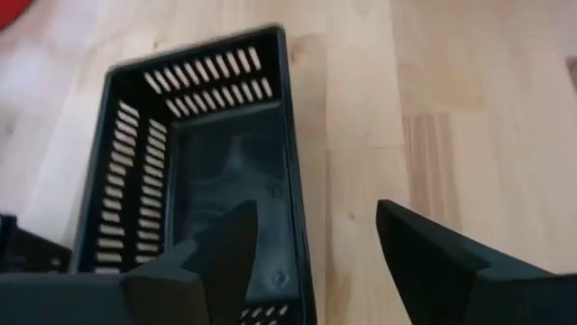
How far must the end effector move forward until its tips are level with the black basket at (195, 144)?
Roughly 10.2 cm.
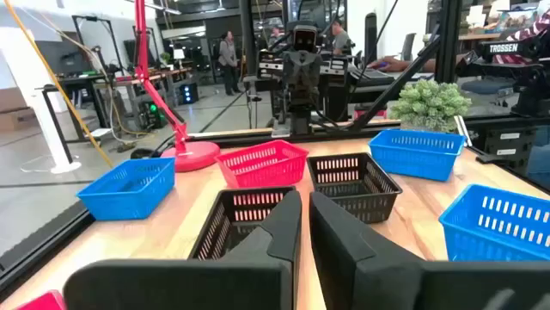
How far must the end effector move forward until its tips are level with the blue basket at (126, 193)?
Roughly 29.1 cm.
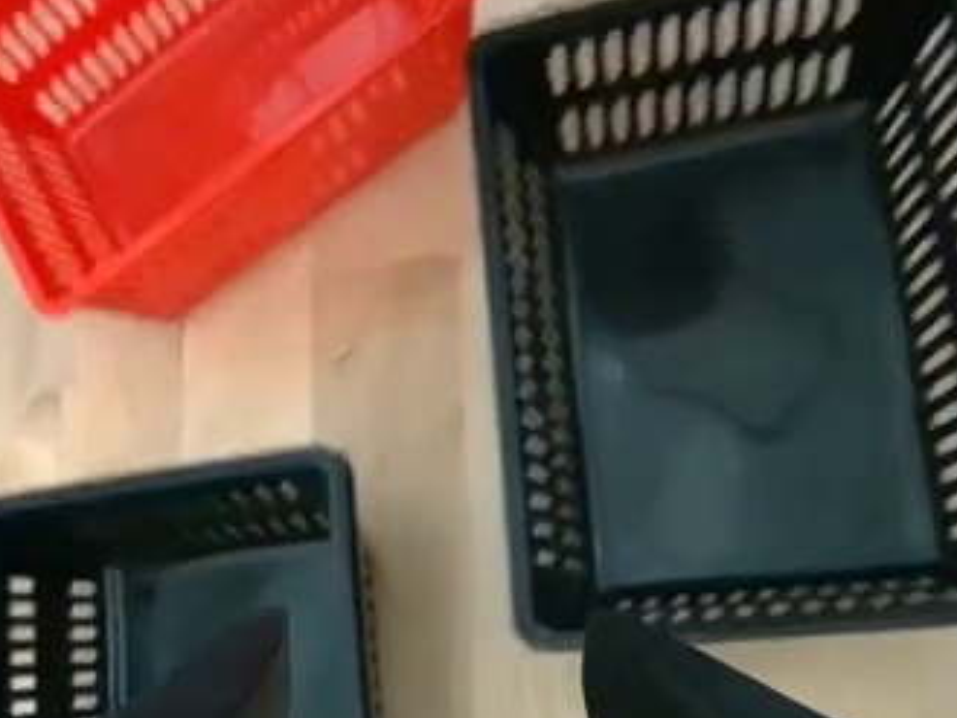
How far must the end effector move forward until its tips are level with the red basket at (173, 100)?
Roughly 25.1 cm.
